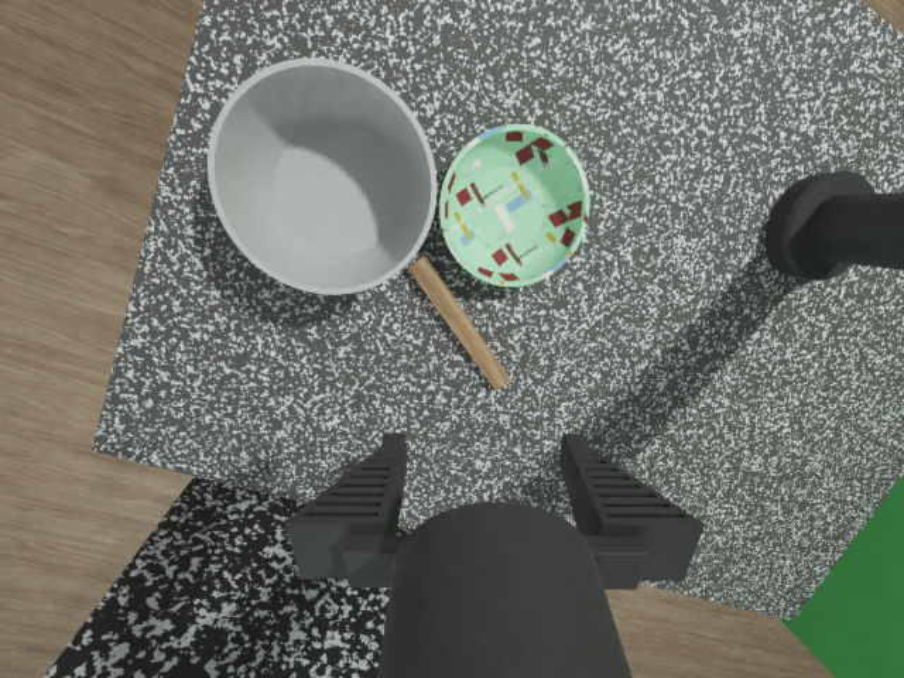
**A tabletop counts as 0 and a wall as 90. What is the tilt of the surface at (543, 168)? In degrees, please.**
Around 37 degrees.

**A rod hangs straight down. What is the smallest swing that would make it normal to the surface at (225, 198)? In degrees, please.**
Around 86 degrees.

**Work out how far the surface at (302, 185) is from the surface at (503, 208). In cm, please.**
Around 15 cm.

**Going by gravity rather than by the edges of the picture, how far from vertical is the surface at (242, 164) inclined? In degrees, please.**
Around 13 degrees.

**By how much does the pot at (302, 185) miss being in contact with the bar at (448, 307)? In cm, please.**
Around 2 cm.

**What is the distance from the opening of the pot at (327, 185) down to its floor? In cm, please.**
Around 6 cm.

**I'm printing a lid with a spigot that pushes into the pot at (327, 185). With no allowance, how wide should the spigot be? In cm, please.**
Around 12 cm.

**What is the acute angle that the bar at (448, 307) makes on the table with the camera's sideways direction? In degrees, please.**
Around 56 degrees.

